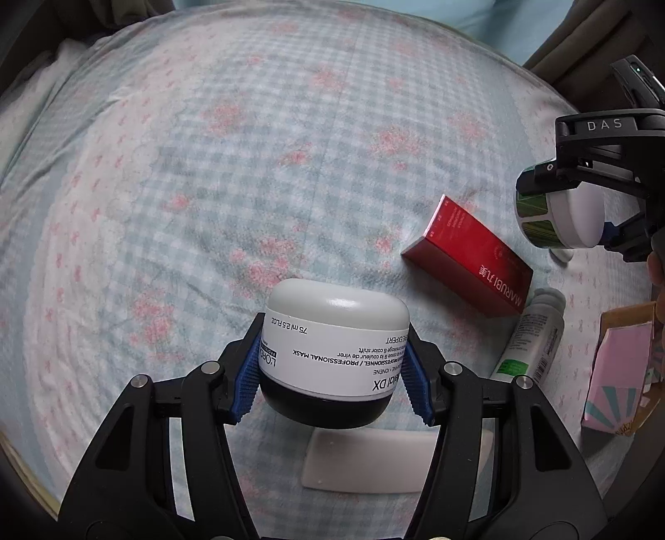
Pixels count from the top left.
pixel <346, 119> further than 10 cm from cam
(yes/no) yes
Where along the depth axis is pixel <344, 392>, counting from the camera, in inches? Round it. approximately 3 in
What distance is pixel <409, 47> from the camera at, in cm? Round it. approximately 28 cm
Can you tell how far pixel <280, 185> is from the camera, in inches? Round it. approximately 8 in
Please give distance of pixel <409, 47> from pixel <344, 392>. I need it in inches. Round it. approximately 17 in
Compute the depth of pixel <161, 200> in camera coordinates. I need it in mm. approximately 183 mm
